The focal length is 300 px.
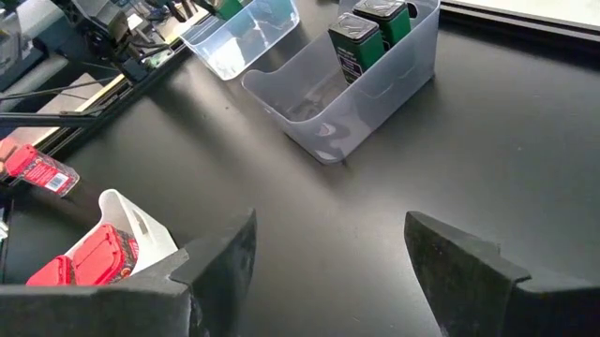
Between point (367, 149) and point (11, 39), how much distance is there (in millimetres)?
1108

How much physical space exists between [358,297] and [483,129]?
0.20 meters

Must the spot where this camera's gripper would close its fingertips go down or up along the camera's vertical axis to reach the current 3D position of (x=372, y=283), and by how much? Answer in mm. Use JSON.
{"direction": "down", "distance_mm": 76}

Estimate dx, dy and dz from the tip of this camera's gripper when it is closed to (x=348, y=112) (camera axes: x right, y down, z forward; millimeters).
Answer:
(33, -76, 185)

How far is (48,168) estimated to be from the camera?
0.49 metres

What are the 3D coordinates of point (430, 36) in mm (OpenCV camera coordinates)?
(129, -137, 305)

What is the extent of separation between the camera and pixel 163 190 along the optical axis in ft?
1.42

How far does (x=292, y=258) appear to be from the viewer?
0.30m

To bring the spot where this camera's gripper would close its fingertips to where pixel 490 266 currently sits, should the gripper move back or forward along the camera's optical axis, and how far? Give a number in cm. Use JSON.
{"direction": "back", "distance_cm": 4.6}

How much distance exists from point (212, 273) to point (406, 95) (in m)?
0.32

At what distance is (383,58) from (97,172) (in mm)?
514

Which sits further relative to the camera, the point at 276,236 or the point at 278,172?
the point at 278,172

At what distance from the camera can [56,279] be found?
284 mm

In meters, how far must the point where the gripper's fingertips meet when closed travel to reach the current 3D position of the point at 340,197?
0.21

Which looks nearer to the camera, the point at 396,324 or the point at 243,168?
the point at 396,324

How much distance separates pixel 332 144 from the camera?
1.024 feet

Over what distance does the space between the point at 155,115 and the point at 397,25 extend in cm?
45.1

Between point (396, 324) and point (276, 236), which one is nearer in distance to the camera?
point (396, 324)

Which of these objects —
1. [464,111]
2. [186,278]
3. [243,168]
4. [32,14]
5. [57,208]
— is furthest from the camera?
[32,14]

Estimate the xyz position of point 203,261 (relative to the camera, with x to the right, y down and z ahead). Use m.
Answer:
(-0.022, 0.020, 0.068)

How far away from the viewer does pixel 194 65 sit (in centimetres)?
61.5

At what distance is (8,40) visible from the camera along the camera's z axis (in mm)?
867

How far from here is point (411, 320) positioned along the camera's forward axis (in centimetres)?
23.1

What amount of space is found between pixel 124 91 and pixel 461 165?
65.8 cm

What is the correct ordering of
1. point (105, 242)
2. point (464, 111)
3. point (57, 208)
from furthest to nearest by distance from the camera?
point (57, 208), point (464, 111), point (105, 242)

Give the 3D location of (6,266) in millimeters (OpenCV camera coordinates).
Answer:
(-470, 150, 478)

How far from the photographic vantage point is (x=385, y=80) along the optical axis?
30.1 centimetres
